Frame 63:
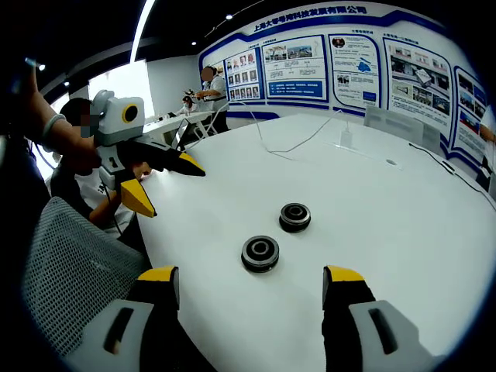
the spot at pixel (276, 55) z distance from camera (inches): 75
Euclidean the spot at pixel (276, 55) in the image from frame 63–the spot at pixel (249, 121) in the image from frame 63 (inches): 59
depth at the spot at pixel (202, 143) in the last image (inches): 25
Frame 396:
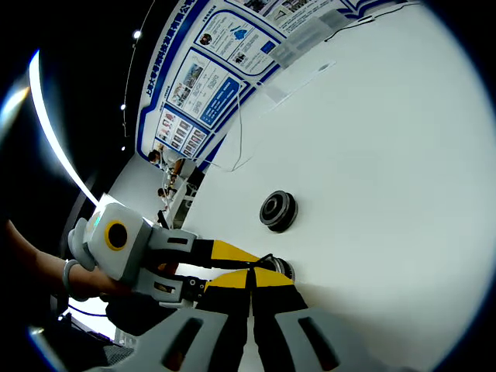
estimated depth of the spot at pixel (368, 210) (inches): 4
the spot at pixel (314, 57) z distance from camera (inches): 18
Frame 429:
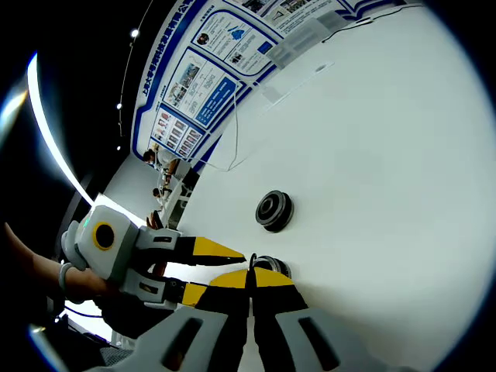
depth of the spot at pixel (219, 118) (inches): 97
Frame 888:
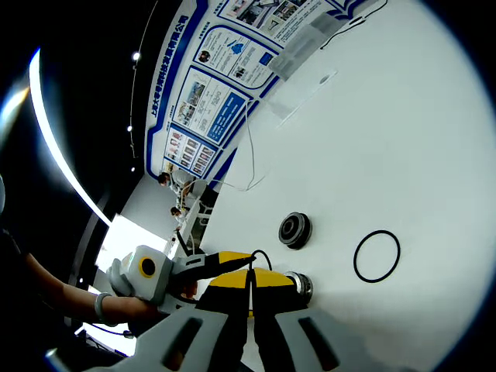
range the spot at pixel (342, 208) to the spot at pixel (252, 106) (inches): 92
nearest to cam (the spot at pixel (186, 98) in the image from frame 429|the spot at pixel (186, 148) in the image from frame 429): spot at pixel (186, 98) in the image from frame 429
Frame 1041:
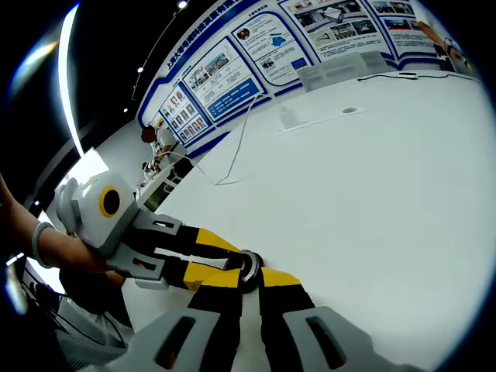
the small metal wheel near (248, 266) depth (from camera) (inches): 6
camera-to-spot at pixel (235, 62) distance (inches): 67
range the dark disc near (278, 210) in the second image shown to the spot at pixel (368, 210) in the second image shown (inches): 3
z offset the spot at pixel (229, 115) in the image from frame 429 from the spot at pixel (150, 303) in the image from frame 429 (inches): 90
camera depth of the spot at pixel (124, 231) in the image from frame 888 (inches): 134
